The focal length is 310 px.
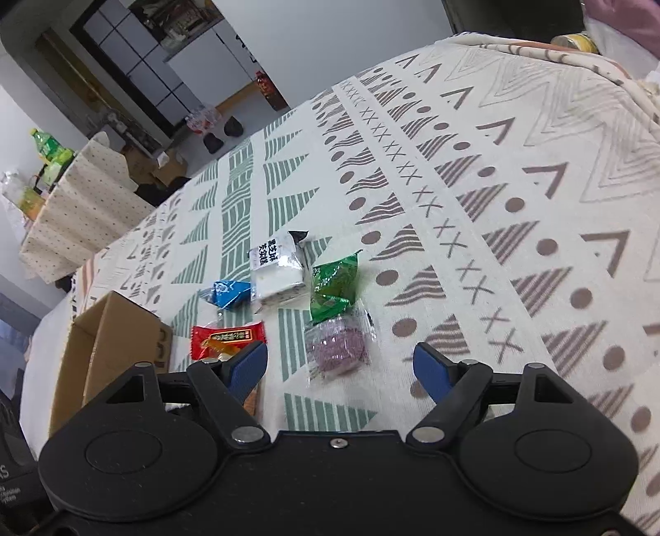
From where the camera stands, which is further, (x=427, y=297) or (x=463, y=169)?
(x=463, y=169)

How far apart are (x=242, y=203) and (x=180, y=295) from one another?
0.508 ft

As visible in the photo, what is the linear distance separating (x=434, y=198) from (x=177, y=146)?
9.628ft

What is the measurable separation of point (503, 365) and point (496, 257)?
0.261 feet

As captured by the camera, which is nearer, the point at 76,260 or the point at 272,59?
the point at 76,260

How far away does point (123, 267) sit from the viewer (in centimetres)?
56.6

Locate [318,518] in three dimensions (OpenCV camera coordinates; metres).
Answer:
(-0.003, 0.038, 0.036)

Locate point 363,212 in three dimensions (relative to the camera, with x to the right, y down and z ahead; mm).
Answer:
(24, -56, 290)

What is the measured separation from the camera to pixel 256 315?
0.939 feet

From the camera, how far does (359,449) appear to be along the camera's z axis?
53 mm

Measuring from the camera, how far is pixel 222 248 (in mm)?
385

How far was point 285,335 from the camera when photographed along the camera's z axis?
0.258m

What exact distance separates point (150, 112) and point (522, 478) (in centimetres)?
366.3

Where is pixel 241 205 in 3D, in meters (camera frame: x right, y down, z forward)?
(-0.137, -0.093, 0.413)

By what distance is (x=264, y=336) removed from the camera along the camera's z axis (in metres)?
0.266

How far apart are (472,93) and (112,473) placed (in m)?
0.411

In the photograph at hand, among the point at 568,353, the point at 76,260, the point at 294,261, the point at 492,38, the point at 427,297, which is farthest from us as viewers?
the point at 76,260

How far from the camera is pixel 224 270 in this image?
1.171ft

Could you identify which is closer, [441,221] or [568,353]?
[568,353]

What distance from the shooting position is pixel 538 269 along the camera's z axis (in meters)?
0.179

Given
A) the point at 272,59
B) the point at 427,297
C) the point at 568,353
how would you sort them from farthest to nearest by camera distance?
the point at 272,59 > the point at 427,297 > the point at 568,353

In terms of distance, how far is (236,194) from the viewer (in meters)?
0.432

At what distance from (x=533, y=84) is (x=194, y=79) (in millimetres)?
2690
